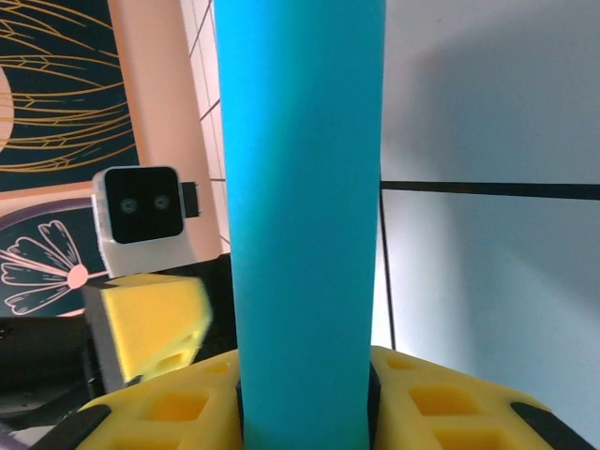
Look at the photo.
Q1. I'd like the distance from the camera to point (225, 412). No need to be exact.
A1. 64 millimeters

Q2. If I drew a straight line from point (225, 412) to point (336, 408), how long would it be? No need to be exact.
A2. 19 millimeters

Q3. Is point (246, 394) nearer the camera than point (565, 238) is?
A3. yes

Q4. Does point (268, 331) sit beyond the 100 millimeters mark from the camera?
A4. no

Q5. Could you check which is nearer to the camera, point (336, 408) or point (574, 395)?
A5. point (336, 408)

Q6. What's the as-the-crow-flies distance from point (246, 394) to point (574, 395)? No need to be exact.
A6. 100 millimeters

